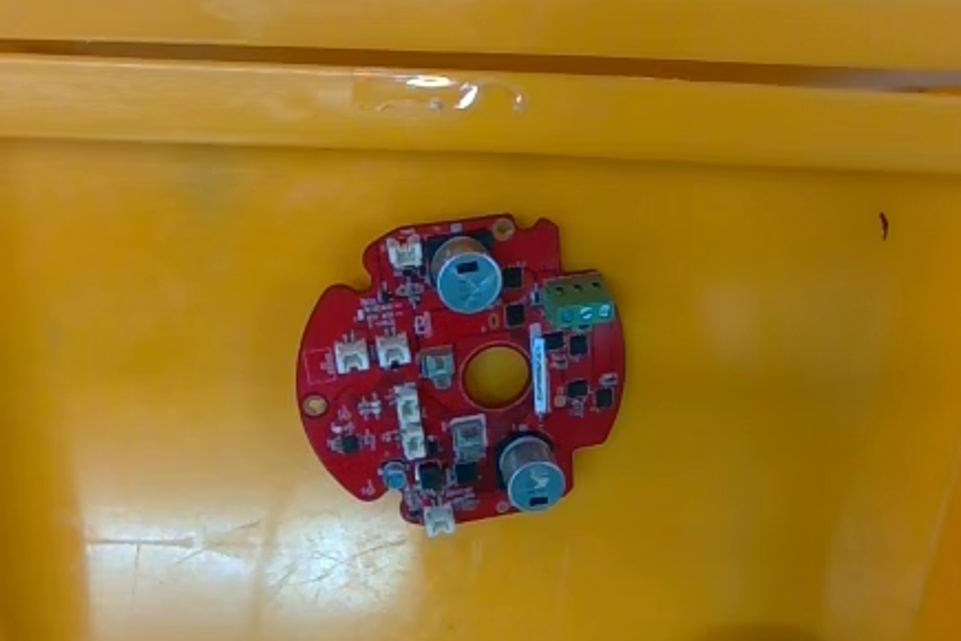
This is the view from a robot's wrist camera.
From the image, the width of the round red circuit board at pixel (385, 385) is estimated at 0.090m.
